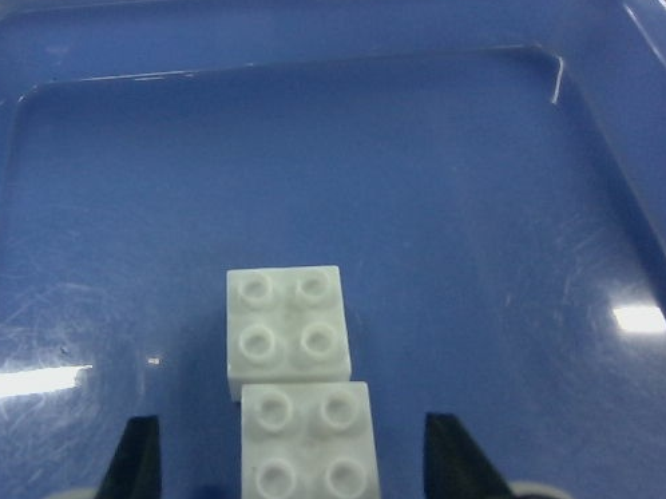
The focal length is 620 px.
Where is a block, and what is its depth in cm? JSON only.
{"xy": [309, 447], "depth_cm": 15.0}
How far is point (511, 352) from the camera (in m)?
0.180
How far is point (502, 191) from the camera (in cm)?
21.3
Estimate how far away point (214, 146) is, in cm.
23.1
